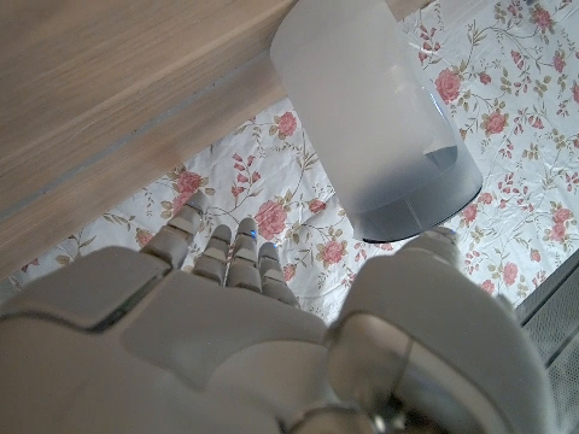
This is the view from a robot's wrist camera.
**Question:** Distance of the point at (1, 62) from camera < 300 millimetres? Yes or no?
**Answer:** Yes

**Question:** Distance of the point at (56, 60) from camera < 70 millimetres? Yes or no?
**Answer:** No

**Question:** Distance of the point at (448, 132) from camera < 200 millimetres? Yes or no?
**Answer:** No

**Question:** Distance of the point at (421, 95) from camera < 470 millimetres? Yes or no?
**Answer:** Yes

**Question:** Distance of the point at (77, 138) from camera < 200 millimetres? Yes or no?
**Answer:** No

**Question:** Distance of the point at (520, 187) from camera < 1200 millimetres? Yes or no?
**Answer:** Yes

